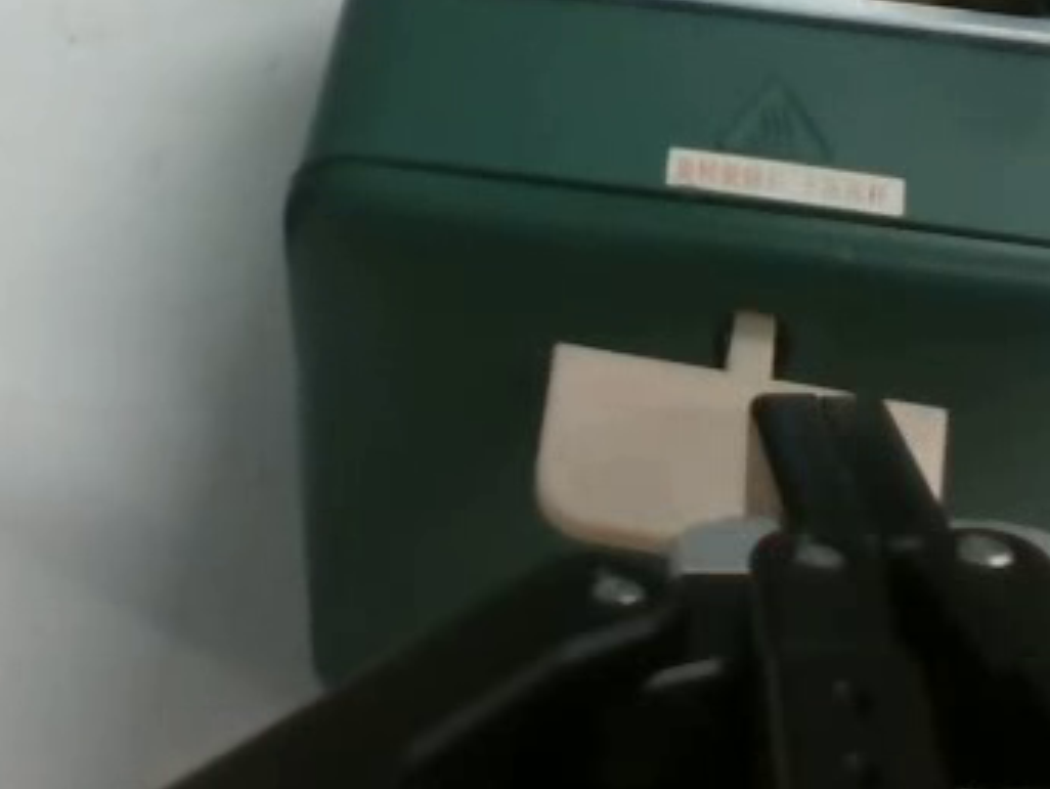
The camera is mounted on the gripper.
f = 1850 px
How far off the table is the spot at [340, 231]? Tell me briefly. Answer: Measured up from the table, the spot at [340, 231] is at 152 millimeters.
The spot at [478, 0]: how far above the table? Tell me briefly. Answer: Relative to the table, the height of the spot at [478, 0] is 159 millimeters.
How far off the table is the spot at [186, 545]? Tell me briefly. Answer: Relative to the table, the height of the spot at [186, 545] is 0 millimeters.
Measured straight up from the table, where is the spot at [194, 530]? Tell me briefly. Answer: Relative to the table, the height of the spot at [194, 530] is 0 millimeters.
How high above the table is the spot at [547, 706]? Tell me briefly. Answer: The spot at [547, 706] is 219 millimeters above the table.
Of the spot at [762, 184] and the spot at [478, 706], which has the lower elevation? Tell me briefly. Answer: Of the spot at [762, 184] and the spot at [478, 706], the spot at [762, 184] is lower.
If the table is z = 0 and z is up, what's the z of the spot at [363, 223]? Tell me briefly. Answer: Relative to the table, the height of the spot at [363, 223] is 153 millimeters.
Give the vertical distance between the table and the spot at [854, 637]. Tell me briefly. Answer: Measured up from the table, the spot at [854, 637] is at 226 millimeters.
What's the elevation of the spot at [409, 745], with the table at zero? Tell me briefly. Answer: Measured up from the table, the spot at [409, 745] is at 226 millimeters.
